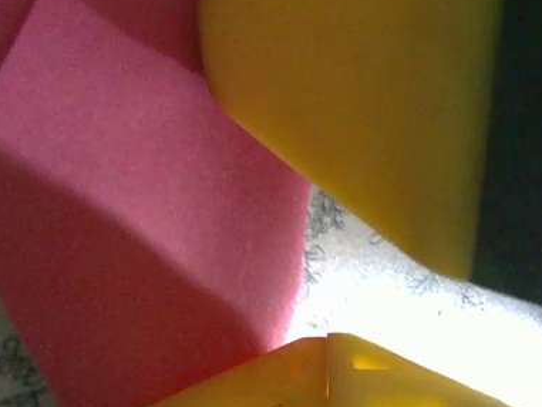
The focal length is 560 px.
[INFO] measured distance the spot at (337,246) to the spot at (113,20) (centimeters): 6
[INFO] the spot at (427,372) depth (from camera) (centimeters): 8
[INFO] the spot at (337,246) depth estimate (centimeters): 10
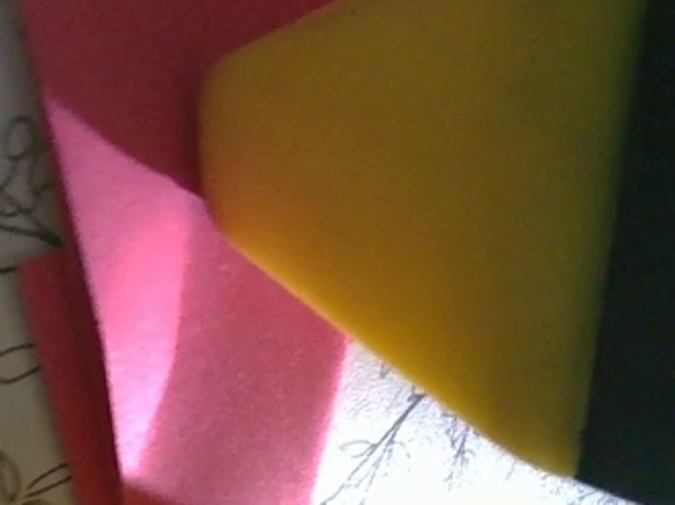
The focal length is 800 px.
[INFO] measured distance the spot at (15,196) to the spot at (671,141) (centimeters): 5
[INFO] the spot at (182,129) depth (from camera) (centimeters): 7
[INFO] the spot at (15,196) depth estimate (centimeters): 6
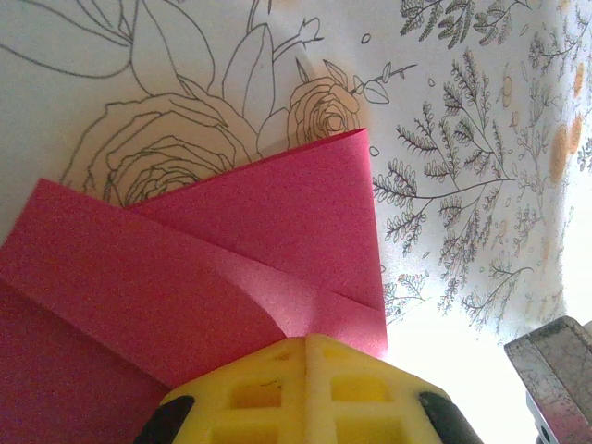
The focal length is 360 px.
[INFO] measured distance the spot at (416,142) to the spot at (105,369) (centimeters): 11
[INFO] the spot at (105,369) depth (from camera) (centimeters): 6
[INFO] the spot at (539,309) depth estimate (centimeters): 26
